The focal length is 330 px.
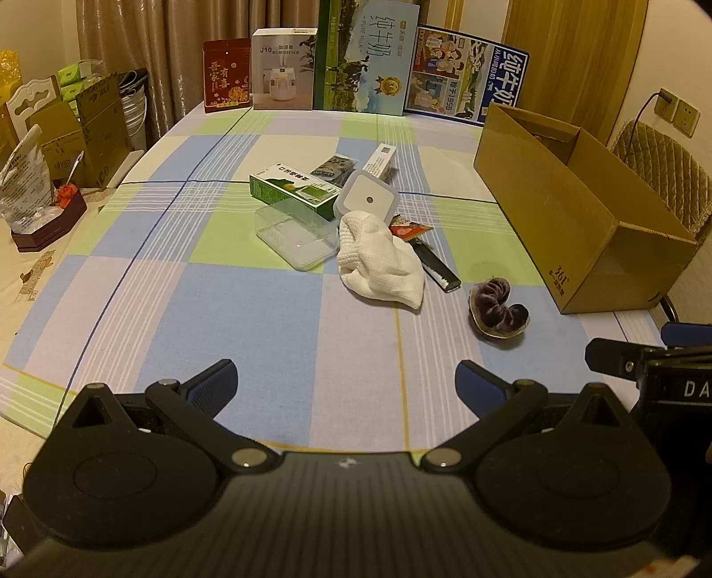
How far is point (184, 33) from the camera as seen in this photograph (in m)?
1.109

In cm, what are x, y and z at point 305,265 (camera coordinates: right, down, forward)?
(-4.4, -1.8, 34.3)

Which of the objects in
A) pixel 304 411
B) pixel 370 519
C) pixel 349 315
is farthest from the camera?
pixel 349 315

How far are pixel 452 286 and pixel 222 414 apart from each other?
9.80 inches

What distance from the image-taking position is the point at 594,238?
263mm

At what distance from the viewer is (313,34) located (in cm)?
53.7

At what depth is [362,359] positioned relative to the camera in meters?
0.271

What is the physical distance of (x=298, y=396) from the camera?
244 mm

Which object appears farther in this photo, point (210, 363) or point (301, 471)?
point (210, 363)

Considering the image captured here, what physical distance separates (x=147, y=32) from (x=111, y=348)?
1.683 metres

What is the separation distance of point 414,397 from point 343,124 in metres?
0.560

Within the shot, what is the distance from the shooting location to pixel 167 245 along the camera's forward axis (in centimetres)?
34.9

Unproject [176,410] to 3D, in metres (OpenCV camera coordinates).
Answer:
(-0.046, 0.034, 0.076)

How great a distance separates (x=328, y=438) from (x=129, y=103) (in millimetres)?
1598

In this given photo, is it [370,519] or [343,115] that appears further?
[343,115]

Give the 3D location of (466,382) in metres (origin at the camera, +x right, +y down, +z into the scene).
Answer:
(0.048, 0.041, 0.125)

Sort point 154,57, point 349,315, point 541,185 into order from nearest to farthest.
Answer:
point 349,315 → point 541,185 → point 154,57

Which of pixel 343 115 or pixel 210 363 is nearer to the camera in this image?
pixel 210 363

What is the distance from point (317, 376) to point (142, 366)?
0.503 ft

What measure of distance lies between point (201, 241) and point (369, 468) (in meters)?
0.357

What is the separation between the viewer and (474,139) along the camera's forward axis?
648mm

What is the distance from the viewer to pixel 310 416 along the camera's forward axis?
9.18 inches

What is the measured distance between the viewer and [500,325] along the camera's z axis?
27.3 centimetres
